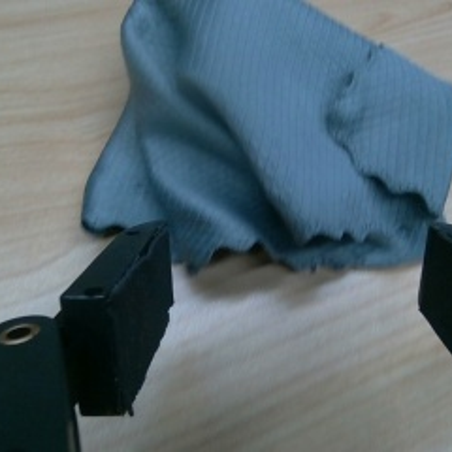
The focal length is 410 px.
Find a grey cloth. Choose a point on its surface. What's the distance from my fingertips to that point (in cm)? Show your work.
Where the fingertips would meet: at (293, 253), depth ≈ 11.4 cm
Grey cloth: at (283, 145), depth ≈ 12.6 cm
Ahead = object depth - fingertip depth = 12.6 - 11.4 = 1.2 cm
Right of the fingertips ≈ -0.2 cm
Down from the fingertips ≈ -3.2 cm
Total distance = √(ahead² + right² + down²) = √(1.2² + (-0.2)² + (-3.2)²) = 3.4 cm
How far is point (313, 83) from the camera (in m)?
0.138
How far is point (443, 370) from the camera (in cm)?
12.5
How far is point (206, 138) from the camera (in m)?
0.132
